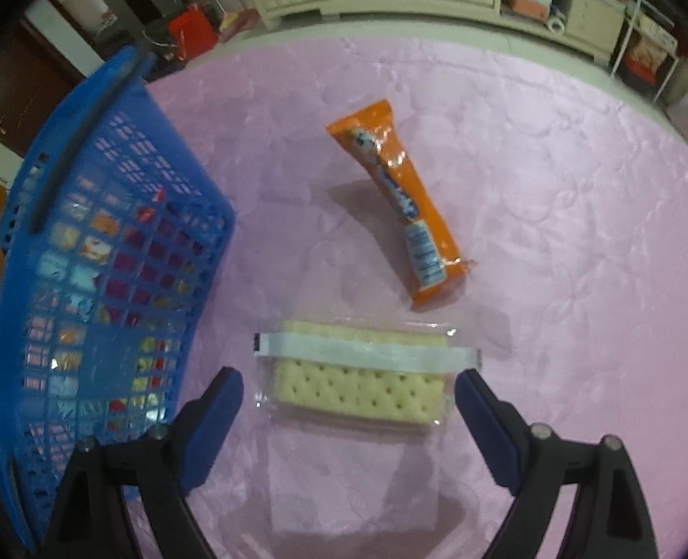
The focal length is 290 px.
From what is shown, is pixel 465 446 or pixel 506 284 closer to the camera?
pixel 465 446

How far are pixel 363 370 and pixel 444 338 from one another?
0.130 ft

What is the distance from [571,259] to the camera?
129 millimetres

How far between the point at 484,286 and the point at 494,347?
0.108ft

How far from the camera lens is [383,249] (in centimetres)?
16.3

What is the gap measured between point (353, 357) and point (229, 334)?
8.8 cm

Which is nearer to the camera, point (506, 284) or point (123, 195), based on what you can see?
point (123, 195)

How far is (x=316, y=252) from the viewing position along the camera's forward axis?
0.17 meters

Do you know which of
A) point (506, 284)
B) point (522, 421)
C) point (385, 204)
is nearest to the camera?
point (522, 421)

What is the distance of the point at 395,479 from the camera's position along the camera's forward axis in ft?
0.39

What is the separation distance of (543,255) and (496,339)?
0.186 ft

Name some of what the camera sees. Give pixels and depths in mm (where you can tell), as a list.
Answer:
- blue basket (38,301)
- pink-covered table (561,206): 139 mm
- orange packet (409,206): 132 mm
- cracker pack (361,376): 127 mm

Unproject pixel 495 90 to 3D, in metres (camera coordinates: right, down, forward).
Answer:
(0.126, -0.162, 0.182)

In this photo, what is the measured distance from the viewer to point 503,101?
176 mm

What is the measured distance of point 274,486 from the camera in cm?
13.1

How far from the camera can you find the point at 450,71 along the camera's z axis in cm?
20.0

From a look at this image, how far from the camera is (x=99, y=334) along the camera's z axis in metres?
0.09

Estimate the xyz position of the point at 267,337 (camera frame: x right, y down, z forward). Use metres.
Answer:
(-0.039, 0.029, 0.142)
